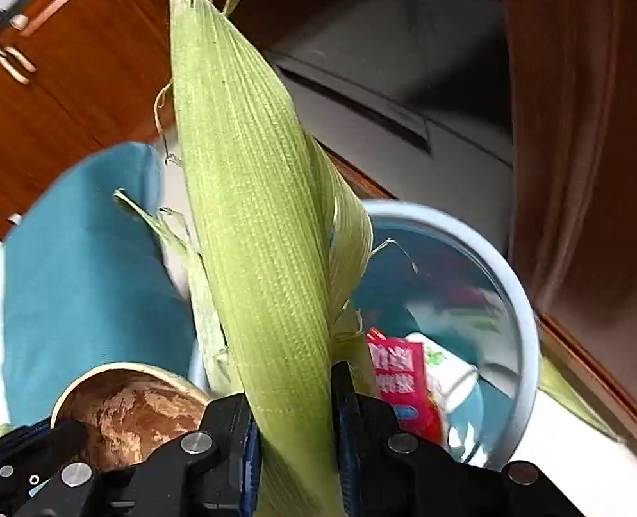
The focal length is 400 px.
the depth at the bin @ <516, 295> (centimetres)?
About 21.3 centimetres

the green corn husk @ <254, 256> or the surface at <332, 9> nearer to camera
The green corn husk @ <254, 256>

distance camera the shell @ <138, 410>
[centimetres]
About 16.1 centimetres

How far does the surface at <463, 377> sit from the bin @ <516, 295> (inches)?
About 7.8 inches

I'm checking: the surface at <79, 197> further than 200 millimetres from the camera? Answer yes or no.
Yes

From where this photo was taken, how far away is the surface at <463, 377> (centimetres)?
About 38.0 centimetres

